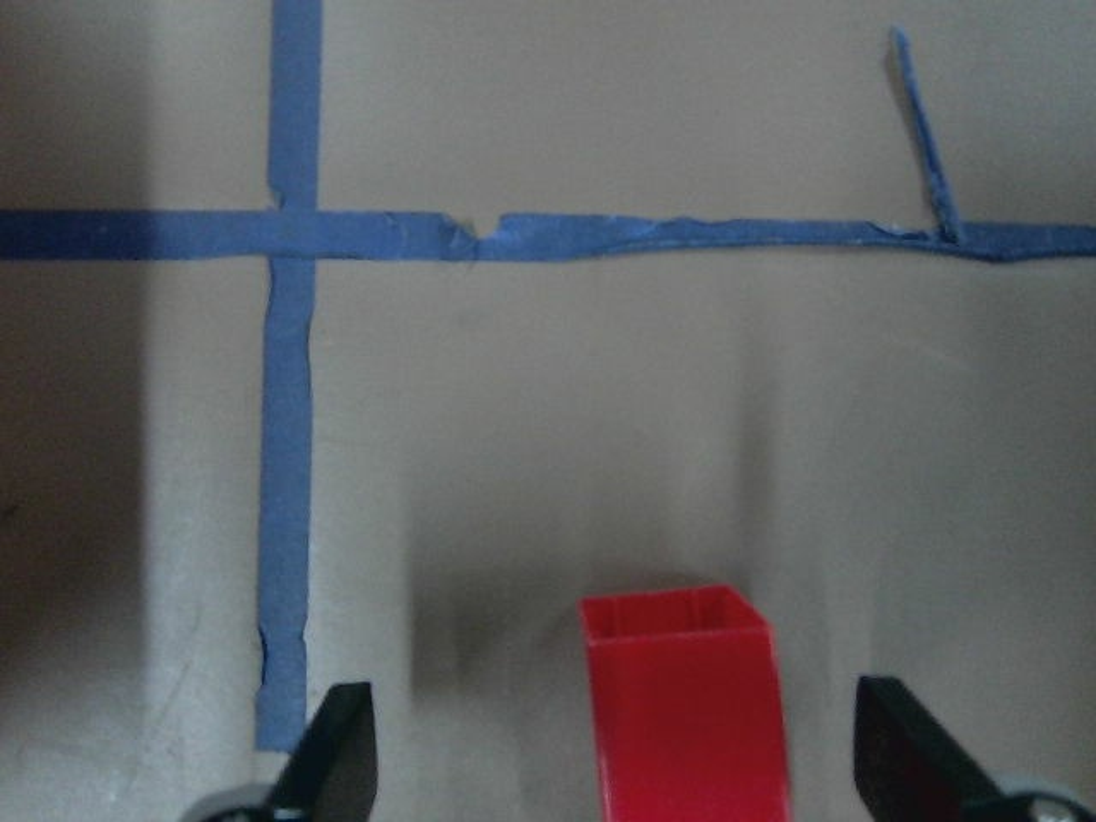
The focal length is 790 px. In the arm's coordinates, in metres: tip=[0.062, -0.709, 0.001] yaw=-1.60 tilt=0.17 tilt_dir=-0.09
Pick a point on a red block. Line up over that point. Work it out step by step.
Red block: pixel (682, 667)
Going straight down, the gripper lands at: (611, 703)
Error right in the picture ≈ 0.010 m
Error up in the picture ≈ 0.014 m
Picture right, in the arm's axes = (cos(yaw), sin(yaw)) = (cos(-1.60), sin(-1.60)) = (-0.029, -1.000)
Picture up, in the arm's axes = (-sin(yaw), cos(yaw)) = (1.000, -0.029)
Move = error right × picture right + error up × picture up = 0.010 × (-0.029, -1.000) + 0.014 × (1.000, -0.029) = (0.014, -0.010) m
Goal = tip + move = (0.062, -0.709) + (0.014, -0.010) = (0.076, -0.719) m
Length of the move = √(0.014² + (-0.010)²) = 0.017 m
Lined up already (within 0.02 m)? 0.017 < 0.02, so yes
